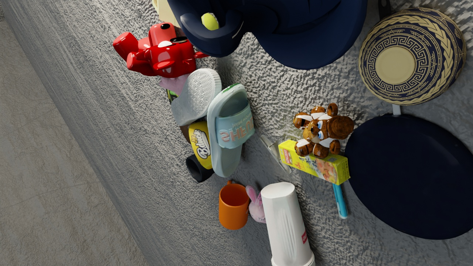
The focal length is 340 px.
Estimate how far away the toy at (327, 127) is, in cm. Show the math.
Opposite edges: (294, 124), (354, 124)
Real size across the view: about 9.5 cm
Apparent size = 354 - 294 = 60 px
Depth = focal length * real size / apparent size = 340 * 9.5 / 60 = 53.8 cm
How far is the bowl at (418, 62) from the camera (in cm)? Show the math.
Opposite edges: (358, 57), (465, 57)
Real size across the view: about 12.2 cm
Apparent size = 465 - 358 = 107 px
Depth = focal length * real size / apparent size = 340 * 12.2 / 107 = 38.8 cm
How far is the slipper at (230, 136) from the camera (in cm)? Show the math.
Opposite edges: (226, 87), (234, 171)
Real size across the view: about 17.7 cm
Apparent size = sqrt((234 - 226)^2 + (171 - 87)^2) = 84 px
Depth = focal length * real size / apparent size = 340 * 17.7 / 84 = 71.6 cm
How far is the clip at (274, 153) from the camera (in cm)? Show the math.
Opposite edges: (262, 134), (290, 173)
Real size across the view: about 9.8 cm
Apparent size = sqrt((290 - 262)^2 + (173 - 134)^2) = 48 px
Depth = focal length * real size / apparent size = 340 * 9.8 / 48 = 69.4 cm
